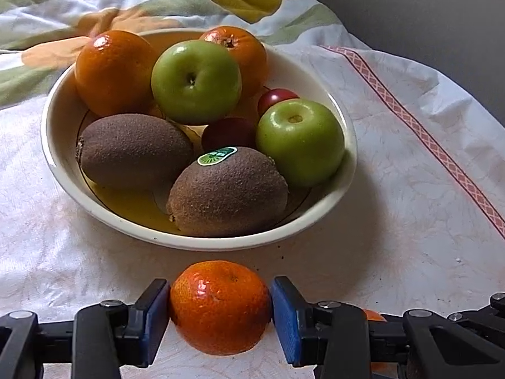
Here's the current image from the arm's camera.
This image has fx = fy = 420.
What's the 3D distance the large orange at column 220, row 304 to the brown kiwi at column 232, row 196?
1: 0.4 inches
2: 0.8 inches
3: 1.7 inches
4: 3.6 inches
4
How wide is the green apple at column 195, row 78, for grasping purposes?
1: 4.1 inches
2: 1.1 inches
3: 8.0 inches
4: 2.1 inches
4
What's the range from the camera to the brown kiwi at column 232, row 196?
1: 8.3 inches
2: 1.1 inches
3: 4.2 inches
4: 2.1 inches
1
